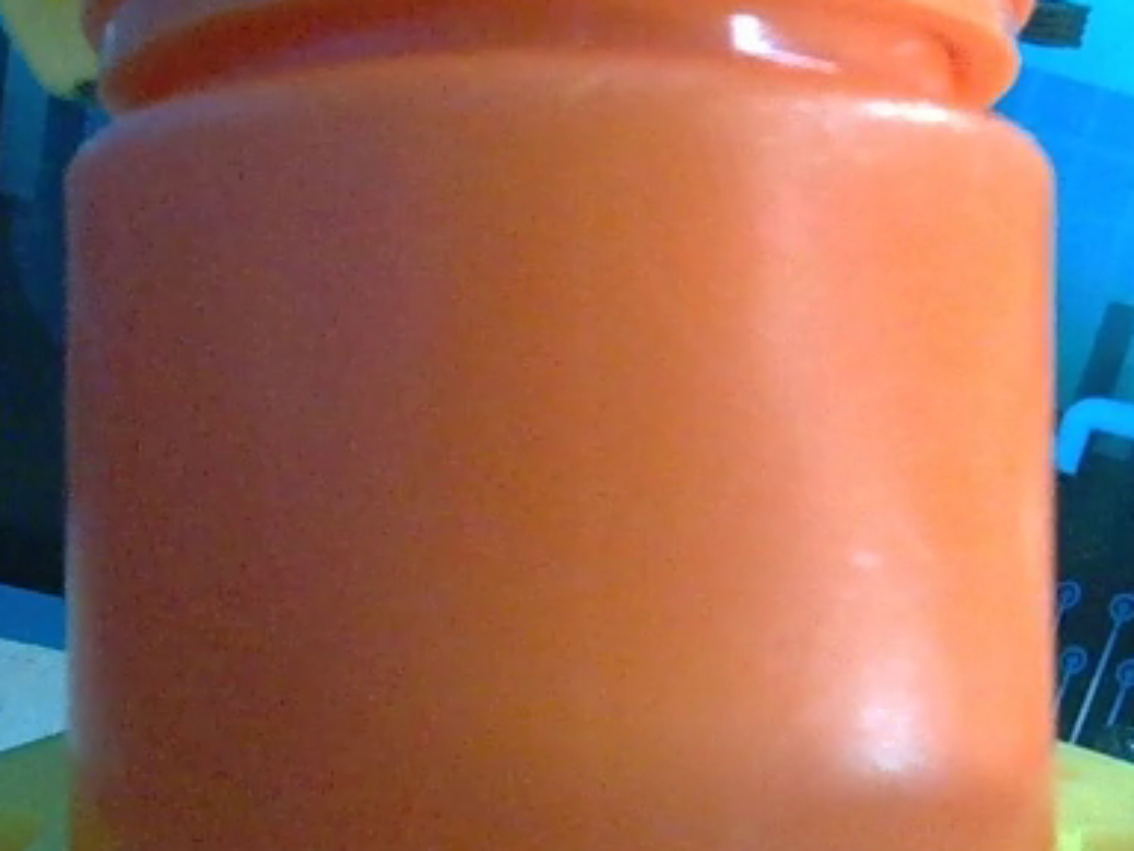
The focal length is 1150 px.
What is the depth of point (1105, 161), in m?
0.606
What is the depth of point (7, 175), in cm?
59.6
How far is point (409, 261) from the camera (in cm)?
4.9
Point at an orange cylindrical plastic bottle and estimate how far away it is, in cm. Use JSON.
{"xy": [562, 332], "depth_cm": 4.8}
